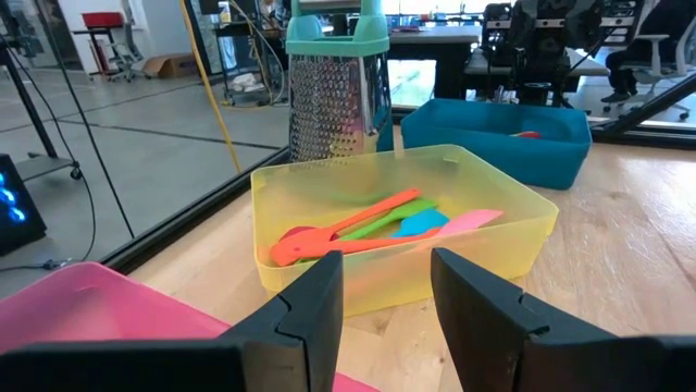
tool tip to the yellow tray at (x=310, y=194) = 0.31 meters.
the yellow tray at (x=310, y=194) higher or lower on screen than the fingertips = Higher.
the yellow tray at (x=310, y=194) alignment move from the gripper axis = 0.06 meters left / 0.08 meters down.
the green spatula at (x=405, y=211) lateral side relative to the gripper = Right.
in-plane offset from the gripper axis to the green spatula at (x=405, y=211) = 0.05 meters right / 0.10 meters down.
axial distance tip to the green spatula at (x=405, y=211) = 0.28 meters.
